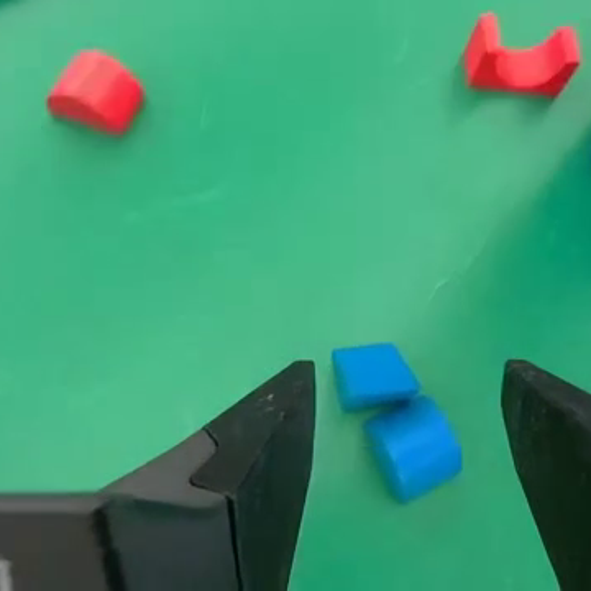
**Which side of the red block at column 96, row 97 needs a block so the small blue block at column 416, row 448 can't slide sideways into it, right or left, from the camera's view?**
right

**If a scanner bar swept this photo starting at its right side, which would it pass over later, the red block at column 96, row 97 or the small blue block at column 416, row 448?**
the red block

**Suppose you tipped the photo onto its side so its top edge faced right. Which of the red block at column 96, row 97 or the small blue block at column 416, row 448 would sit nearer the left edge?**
the small blue block

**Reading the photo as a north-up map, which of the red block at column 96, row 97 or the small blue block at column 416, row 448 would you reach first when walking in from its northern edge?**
the red block

